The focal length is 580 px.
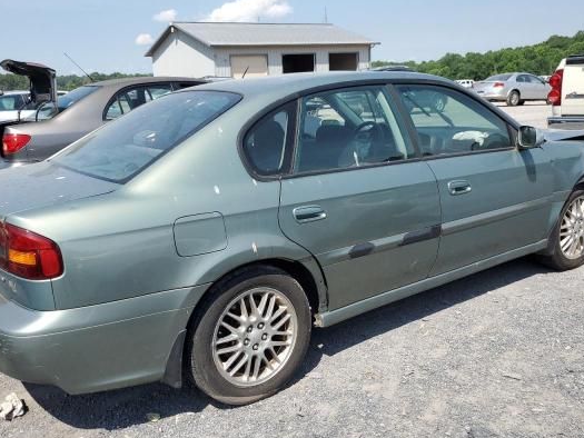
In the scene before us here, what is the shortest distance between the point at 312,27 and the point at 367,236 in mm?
36154

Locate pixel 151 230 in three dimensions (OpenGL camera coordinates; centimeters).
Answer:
(-61, -5, -251)

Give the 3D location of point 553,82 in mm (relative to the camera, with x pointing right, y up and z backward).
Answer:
(3490, 1818, -7892)

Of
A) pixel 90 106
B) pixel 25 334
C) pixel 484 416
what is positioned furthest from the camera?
pixel 90 106

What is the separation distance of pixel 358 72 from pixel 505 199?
134 centimetres

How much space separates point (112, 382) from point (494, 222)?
2668 millimetres

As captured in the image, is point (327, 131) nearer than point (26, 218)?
No

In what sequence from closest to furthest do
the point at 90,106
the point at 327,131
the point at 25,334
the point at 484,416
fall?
the point at 25,334 < the point at 484,416 < the point at 327,131 < the point at 90,106

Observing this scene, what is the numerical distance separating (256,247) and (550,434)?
1.60 metres

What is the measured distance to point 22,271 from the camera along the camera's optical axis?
238 cm

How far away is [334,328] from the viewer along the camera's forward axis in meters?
3.83

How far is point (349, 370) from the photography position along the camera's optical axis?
326 centimetres

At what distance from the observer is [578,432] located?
2648mm

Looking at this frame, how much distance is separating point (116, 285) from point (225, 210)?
1.98 feet

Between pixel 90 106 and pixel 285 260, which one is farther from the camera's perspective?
pixel 90 106

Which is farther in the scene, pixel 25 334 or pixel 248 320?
pixel 248 320

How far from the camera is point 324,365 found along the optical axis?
3.34 m

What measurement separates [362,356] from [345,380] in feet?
0.99

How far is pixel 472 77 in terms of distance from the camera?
48.2m

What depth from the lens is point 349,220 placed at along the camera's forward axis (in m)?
3.13

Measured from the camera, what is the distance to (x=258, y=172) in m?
2.90

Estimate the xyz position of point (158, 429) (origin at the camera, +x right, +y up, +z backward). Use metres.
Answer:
(-0.65, -1.02, -2.75)

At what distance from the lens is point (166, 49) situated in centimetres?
3953
